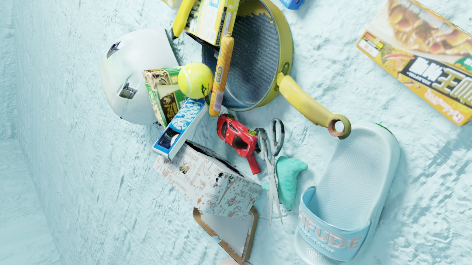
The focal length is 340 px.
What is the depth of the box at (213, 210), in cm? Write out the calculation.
Edge pixels: (157, 156), (249, 256)
Real size ≈ 26.8 cm
Size in pixels = √((249 - 157)² + (256 - 156)²) = 136 px
Distance from the camera = focal length · real size / size in pixels = 340 · 26.8 / 136 = 67.0 cm
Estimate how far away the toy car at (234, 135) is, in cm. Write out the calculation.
Edge pixels: (217, 120), (254, 150)
Real size ≈ 8.7 cm
Size in pixels = √((254 - 217)² + (150 - 120)²) = 48 px
Distance from the camera = focal length · real size / size in pixels = 340 · 8.7 / 48 = 61.6 cm
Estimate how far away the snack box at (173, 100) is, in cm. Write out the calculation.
Edge pixels: (145, 83), (212, 83)
Real size ≈ 13.5 cm
Size in pixels = 212 - 145 = 67 px
Distance from the camera = focal length · real size / size in pixels = 340 · 13.5 / 67 = 68.5 cm
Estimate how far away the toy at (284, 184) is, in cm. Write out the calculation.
Edge pixels: (303, 162), (287, 210)
Real size ≈ 8.6 cm
Size in pixels = √((303 - 287)² + (210 - 162)²) = 51 px
Distance from the camera = focal length · real size / size in pixels = 340 · 8.6 / 51 = 57.3 cm
